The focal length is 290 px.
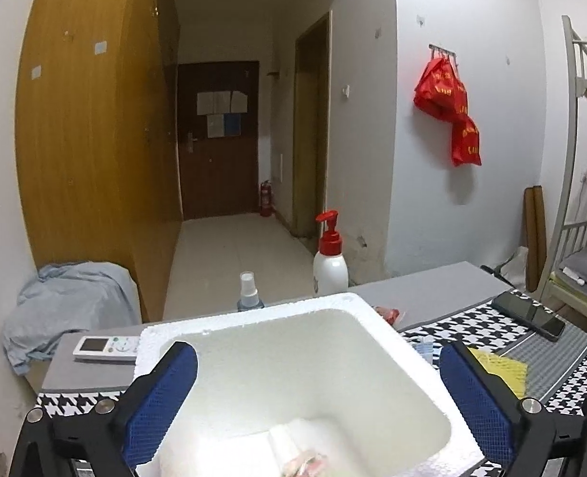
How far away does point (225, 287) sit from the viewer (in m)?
2.111

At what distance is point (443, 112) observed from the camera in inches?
49.07

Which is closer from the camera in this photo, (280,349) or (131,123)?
(280,349)

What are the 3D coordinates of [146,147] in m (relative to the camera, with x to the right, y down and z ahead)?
(-0.962, -0.600, 1.676)

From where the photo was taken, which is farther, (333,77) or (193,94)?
(193,94)

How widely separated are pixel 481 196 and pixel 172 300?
7.213 feet

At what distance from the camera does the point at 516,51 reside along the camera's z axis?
1.311 meters

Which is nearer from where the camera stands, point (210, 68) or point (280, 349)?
point (280, 349)

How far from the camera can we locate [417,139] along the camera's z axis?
52.42 inches

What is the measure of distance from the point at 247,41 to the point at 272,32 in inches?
14.09

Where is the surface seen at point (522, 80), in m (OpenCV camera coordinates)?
(1.610, -1.193, 1.405)

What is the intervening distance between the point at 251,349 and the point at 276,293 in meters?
1.845

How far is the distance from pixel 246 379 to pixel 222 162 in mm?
3688

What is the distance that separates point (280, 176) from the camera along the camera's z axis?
335.2 centimetres

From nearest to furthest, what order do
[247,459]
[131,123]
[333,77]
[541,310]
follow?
[247,459], [541,310], [131,123], [333,77]

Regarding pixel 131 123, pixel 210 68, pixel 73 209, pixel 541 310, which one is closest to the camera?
pixel 541 310

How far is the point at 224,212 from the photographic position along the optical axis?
12.626 feet

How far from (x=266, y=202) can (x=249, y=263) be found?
4.739 feet

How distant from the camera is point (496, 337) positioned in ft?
1.257

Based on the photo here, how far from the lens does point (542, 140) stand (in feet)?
5.393

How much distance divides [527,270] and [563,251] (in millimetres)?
676

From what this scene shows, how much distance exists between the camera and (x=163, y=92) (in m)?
2.223

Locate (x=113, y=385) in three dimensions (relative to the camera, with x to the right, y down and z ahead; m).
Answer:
(-0.254, 0.195, 0.313)
